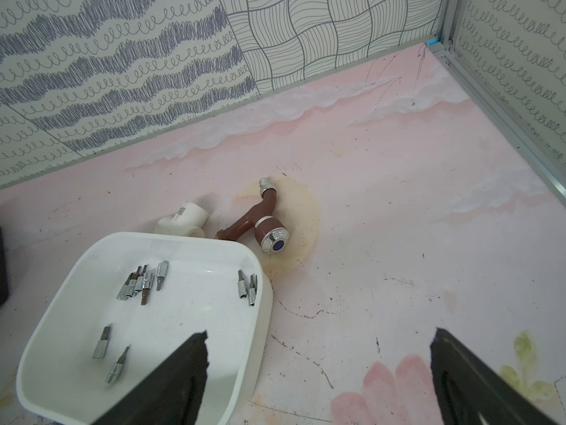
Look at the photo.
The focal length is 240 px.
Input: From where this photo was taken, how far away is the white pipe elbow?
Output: About 321 mm
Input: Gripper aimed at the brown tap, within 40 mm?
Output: No
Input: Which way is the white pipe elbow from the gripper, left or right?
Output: Left
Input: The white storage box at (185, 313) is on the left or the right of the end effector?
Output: Left
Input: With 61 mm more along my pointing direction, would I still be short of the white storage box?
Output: Yes
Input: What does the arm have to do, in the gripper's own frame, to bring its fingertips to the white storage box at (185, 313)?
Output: 164 mm left; 152 mm down; 144 mm forward
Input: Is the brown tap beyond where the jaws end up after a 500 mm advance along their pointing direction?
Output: No
